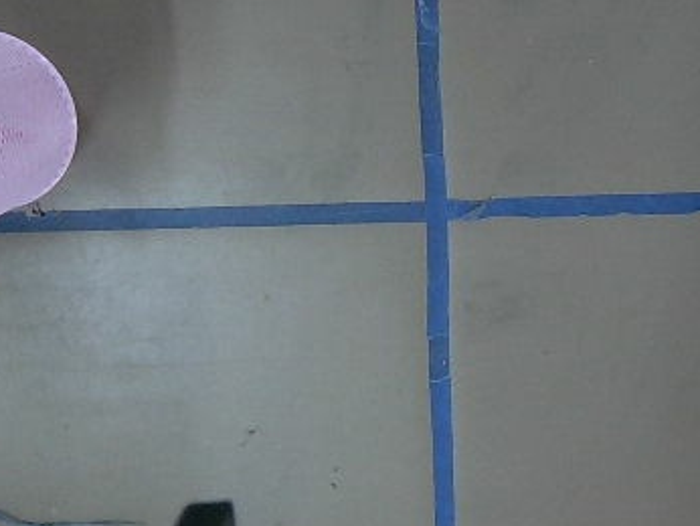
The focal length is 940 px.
Say the depth of the point at (37, 264). Measure in cm. Round it. Just the number.
Answer:
46
Need depth of the point at (423, 512) from the camera. Measure in cm. Round it. Just the number.
Answer:
48
Estimate the true distance between the point at (156, 85) and the point at (585, 7). Measure in cm. Round it. Just the number.
Answer:
19
